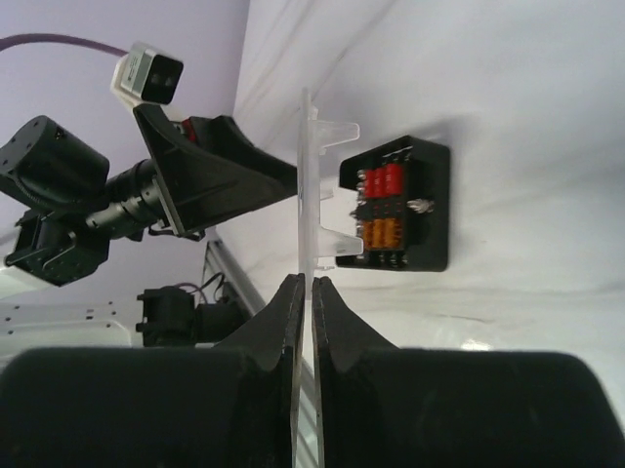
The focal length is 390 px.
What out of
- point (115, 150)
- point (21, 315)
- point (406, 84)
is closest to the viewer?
point (406, 84)

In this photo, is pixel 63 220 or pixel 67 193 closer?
pixel 67 193

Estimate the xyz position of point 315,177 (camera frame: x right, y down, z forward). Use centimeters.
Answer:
(0.0, -2.3, 14.9)

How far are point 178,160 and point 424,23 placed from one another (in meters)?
0.205

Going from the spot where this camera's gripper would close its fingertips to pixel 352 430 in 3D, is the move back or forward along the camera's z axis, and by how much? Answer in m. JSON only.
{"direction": "back", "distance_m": 0.107}

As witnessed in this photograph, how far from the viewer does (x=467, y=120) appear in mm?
238

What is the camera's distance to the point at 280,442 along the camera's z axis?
0.200 feet

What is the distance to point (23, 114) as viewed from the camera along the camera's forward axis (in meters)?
0.680

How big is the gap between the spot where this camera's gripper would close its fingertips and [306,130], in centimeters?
5.9

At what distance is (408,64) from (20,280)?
0.385 meters

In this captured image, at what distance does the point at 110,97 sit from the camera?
725 mm

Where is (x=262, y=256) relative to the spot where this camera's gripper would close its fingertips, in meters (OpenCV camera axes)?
(-0.073, 0.012, 0.423)

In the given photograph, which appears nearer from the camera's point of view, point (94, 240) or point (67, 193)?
point (67, 193)

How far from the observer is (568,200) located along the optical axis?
0.593ft

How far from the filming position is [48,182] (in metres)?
0.284

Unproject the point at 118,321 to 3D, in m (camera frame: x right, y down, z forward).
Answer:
(-0.271, 0.117, 0.525)

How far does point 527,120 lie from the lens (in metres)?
0.202

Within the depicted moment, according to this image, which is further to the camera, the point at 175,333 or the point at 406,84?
the point at 175,333

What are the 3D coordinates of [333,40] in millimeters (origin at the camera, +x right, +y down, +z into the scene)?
(20, -213, 413)

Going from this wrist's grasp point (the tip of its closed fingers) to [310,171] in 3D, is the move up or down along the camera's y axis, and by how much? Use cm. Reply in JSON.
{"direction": "up", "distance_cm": 4.3}

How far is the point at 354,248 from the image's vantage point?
6.23 inches

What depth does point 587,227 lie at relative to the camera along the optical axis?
17.2 centimetres

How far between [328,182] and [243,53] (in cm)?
51.9

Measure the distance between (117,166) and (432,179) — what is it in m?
0.705

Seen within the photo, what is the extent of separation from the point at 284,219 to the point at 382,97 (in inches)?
8.79

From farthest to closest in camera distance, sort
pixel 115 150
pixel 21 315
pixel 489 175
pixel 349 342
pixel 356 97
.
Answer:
pixel 115 150 > pixel 21 315 > pixel 356 97 > pixel 489 175 > pixel 349 342

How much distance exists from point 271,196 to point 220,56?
63.3 centimetres
